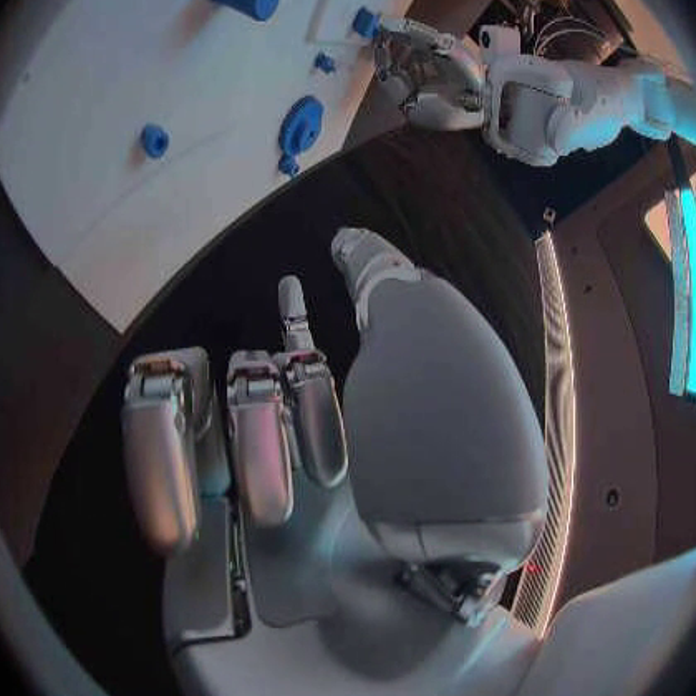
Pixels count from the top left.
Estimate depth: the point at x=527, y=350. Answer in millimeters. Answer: 1107 millimeters.
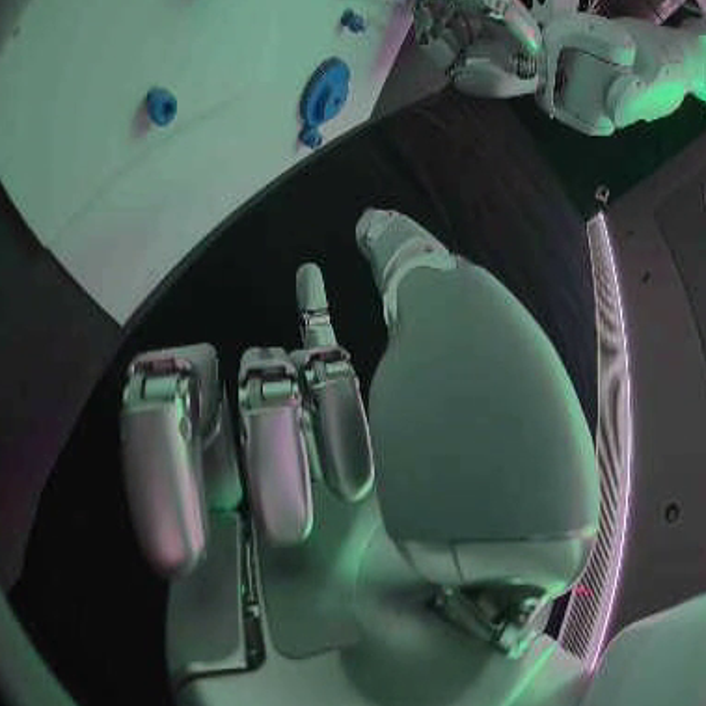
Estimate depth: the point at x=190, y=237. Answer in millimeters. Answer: 189 millimeters.
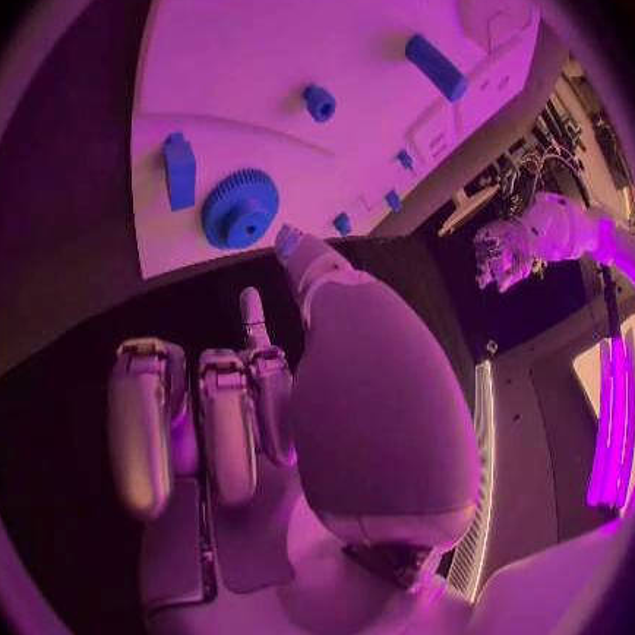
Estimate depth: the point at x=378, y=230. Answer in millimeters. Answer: 424 millimeters.
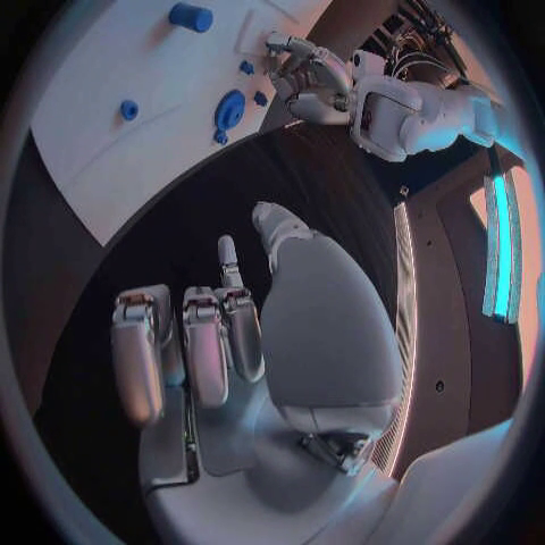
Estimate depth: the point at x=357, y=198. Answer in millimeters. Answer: 1275 millimeters.
